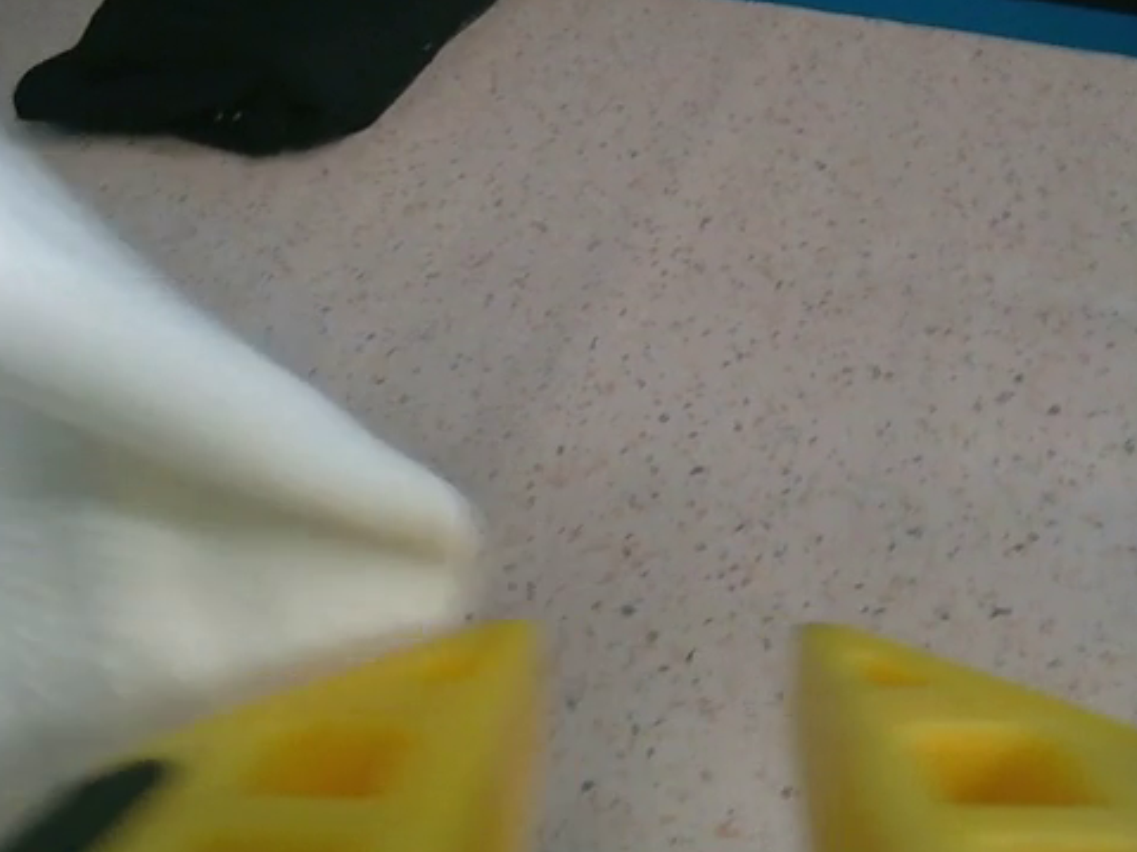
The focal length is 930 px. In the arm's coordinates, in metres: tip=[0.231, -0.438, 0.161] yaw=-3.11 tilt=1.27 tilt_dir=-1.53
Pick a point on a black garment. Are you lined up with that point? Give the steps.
Black garment: pixel (295, 3)
Going straight down, the gripper lands: below the image
Error right in the image ≈ -0.161 m
Error up in the image ≈ 0.328 m
Image right, in the arm's axes = (cos(yaw), sin(yaw)) = (cos(-3.11), sin(-3.11)) = (-1.000, -0.032)
Image up, in the arm's axes = (-sin(yaw), cos(yaw)) = (0.032, -1.000)
Move = error right × image right + error up × image up = -0.161 × (-1.000, -0.032) + 0.328 × (0.032, -1.000) = (0.171, -0.323) m
Target = tip + move = (0.231, -0.438) + (0.171, -0.323) = (0.402, -0.761) m
Length of the move = √(0.171² + (-0.323)²) = 0.365 m
Lined up (within 0.02 m)? 0.365 ≥ 0.02, so no
